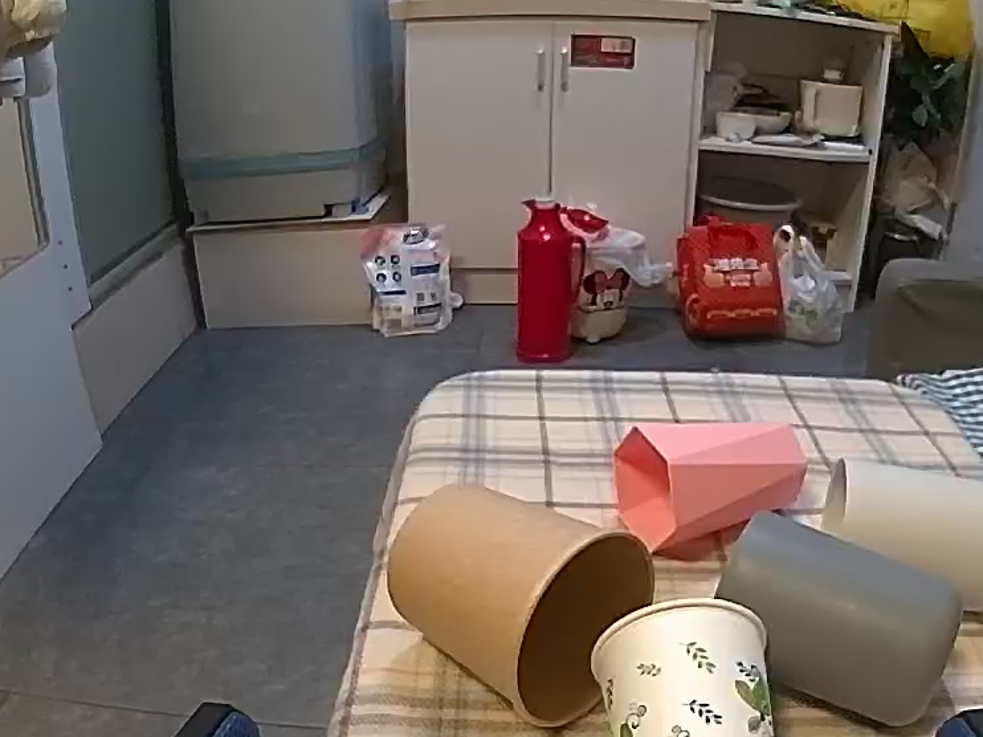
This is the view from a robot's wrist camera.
In a pixel editor, which arrow, left or right, would you hold to drag a marker placed on the brown paper cup at (522, 599) over to the pink faceted cup at (708, 484)?
=> right
If you pull the cream cup at (930, 533) toward the centre of the photo, on which side of it are you, right or left?
=> left
To tow the pink faceted cup at (708, 484) further from the centre of the photo, which side of it should the rope be tied to, left or right?
=> right
For an arm entering from the right edge of the camera's view, which of the brown paper cup at (522, 599) or the cream cup at (930, 533) is first in line?
=> the cream cup
If a horizontal line sweeps up the photo from its bottom edge, which would it touch first, the grey cup at (840, 619) or the pink faceted cup at (708, 484)?
=> the grey cup
